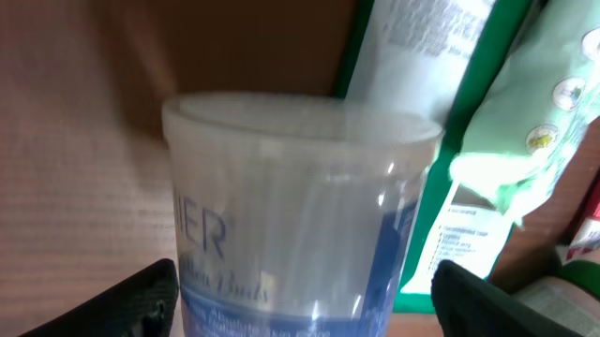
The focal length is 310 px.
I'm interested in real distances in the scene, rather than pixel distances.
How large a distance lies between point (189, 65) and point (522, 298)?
24.9 cm

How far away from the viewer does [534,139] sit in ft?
0.39

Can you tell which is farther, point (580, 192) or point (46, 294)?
point (580, 192)

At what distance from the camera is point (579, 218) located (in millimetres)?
215

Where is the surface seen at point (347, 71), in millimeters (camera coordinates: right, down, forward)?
(19, -41, 128)

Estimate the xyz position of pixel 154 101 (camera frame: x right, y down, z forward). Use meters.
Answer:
(-0.058, -0.027, 0.119)

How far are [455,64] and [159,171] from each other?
13.4cm

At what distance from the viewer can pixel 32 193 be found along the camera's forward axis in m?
0.12

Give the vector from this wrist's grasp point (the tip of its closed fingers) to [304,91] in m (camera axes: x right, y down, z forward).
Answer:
(0.002, -0.067, 0.037)

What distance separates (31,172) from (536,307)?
0.922ft

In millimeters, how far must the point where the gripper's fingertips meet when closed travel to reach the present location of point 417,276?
109

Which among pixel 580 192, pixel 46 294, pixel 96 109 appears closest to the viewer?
pixel 96 109

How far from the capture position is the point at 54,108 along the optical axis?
0.11m

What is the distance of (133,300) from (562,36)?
16.7 cm

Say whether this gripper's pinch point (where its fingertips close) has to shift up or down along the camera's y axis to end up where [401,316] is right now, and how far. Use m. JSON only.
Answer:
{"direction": "down", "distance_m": 0.068}

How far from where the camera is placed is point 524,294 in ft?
0.69

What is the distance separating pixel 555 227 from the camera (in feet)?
0.70

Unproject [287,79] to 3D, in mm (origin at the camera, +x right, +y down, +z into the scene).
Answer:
(-6, -38, 129)

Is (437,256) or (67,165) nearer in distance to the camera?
(67,165)

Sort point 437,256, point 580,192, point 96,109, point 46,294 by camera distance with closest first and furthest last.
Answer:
1. point 96,109
2. point 46,294
3. point 437,256
4. point 580,192

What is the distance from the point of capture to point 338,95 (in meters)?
0.13

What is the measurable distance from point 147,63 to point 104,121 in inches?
1.12

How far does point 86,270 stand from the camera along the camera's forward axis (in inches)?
5.42

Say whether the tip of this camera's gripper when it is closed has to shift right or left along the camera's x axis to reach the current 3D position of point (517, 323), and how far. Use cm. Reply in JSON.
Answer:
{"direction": "right", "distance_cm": 4.4}

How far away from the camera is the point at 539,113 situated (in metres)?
0.12

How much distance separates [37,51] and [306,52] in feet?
0.31
